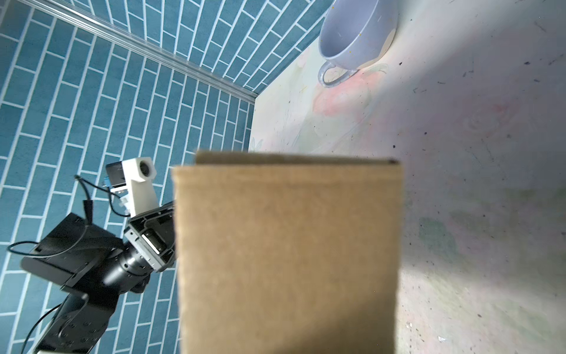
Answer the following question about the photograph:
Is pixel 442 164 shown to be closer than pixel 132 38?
Yes

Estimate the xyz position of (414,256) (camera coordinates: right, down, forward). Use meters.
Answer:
(0.153, 0.081, 0.242)

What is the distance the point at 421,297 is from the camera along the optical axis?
8.99 inches

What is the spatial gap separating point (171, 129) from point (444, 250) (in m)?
0.780

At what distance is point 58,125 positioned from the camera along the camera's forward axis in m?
0.538

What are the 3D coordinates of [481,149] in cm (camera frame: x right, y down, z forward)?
(20.2, -3.5, 20.8)

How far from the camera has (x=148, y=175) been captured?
294 mm

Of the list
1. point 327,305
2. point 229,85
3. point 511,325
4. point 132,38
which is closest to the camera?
point 327,305

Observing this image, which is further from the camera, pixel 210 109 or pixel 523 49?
pixel 210 109

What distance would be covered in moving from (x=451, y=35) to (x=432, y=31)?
0.099ft

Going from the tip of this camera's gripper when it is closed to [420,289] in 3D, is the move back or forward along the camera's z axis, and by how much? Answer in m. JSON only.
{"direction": "forward", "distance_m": 0.137}

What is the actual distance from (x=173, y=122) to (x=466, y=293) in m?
0.817

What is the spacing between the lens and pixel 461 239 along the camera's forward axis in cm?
20.8

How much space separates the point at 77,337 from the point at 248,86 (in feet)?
2.596

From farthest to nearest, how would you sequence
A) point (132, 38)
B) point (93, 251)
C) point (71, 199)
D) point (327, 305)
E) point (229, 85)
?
point (229, 85) > point (132, 38) > point (71, 199) > point (93, 251) > point (327, 305)

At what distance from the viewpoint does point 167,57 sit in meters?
0.679

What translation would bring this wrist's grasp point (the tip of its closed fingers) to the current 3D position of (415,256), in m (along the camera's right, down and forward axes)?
(0.155, 0.030, 0.147)

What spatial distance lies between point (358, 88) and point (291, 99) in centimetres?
23.6

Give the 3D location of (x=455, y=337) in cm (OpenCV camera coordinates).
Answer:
(16.8, 14.3, 19.9)

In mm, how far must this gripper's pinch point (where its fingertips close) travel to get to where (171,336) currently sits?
799

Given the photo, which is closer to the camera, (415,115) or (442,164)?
(442,164)

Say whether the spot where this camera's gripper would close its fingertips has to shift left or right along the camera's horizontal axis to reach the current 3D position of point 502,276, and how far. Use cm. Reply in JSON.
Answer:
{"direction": "right", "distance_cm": 19.6}

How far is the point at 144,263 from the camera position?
276 millimetres

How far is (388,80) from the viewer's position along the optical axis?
0.315m

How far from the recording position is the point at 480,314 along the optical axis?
0.187 meters

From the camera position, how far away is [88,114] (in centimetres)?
57.2

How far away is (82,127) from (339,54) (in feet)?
2.329
